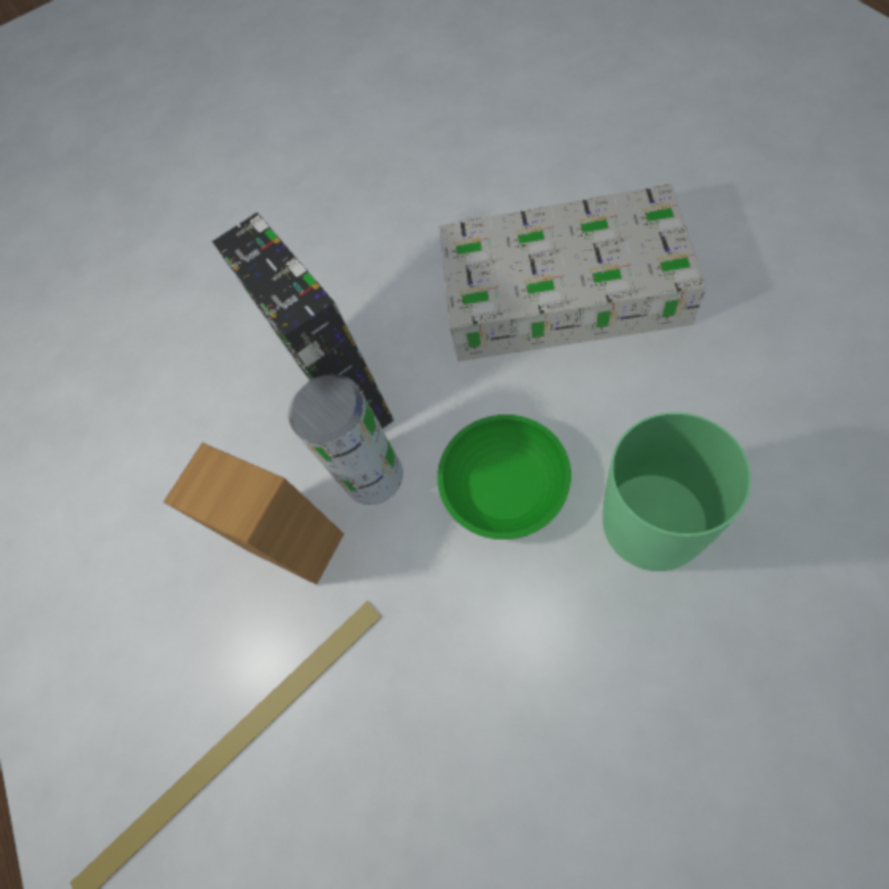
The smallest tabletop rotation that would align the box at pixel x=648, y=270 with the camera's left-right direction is 5°.
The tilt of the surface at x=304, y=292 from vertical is 90°.
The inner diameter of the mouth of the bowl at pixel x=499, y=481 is 9.7 centimeters.
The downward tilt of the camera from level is 64°.
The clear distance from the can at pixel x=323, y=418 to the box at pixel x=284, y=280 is 0.8 centimeters.
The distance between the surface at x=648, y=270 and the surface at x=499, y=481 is 21.6 centimeters.
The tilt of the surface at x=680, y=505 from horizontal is 0°.
